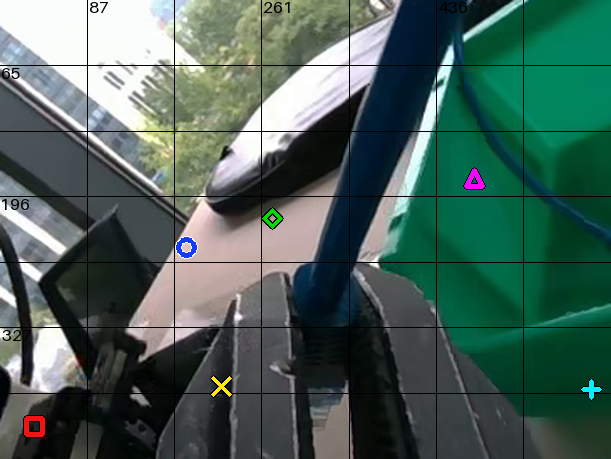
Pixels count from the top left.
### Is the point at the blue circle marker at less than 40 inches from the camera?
Yes

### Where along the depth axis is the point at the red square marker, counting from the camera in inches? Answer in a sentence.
The camera's distance to the point at the red square marker comes out to 7.5 inches.

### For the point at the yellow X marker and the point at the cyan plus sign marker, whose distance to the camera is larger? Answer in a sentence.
Checking the point at the yellow X marker against the point at the cyan plus sign marker, the farther from the camera turns out to be the point at the cyan plus sign marker.

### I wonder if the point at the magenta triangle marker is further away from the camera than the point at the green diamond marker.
No

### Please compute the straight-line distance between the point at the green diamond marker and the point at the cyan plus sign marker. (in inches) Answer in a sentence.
In the real scene, the point at the green diamond marker and the point at the cyan plus sign marker are separated by 16.9 inches, point to point.

